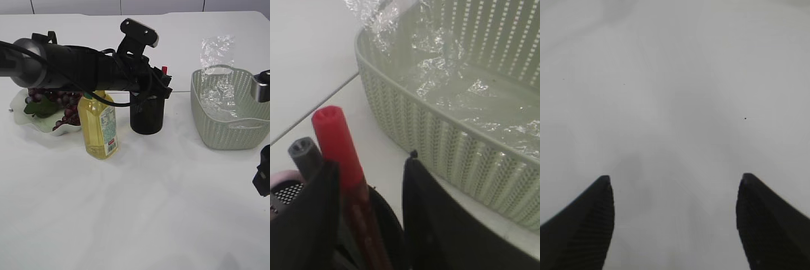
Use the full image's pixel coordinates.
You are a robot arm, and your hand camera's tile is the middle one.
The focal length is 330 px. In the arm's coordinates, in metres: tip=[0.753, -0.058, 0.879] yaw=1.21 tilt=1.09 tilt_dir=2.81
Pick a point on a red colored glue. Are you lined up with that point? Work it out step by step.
Red colored glue: at (341, 148)
Going straight down, the gripper lands at: (372, 194)
Offset right in the image ≈ -0.009 m
Offset up in the image ≈ 0.008 m
Image right, in the arm's axes = (cos(yaw), sin(yaw)) = (cos(1.21), sin(1.21)) = (0.353, 0.936)
Image up, in the arm's axes = (-sin(yaw), cos(yaw)) = (-0.936, 0.353)
Move = offset right * image right + offset up * image up = -0.009 * (0.353, 0.936) + 0.008 * (-0.936, 0.353) = (-0.011, -0.006) m
New position = tip + move = (0.753, -0.058) + (-0.011, -0.006) = (0.742, -0.064) m
Distance to move = sqrt((-0.011)^2 + (-0.006)^2) = 0.013 m
Lined up (within 0.02 m)? 0.013 < 0.02, so yes
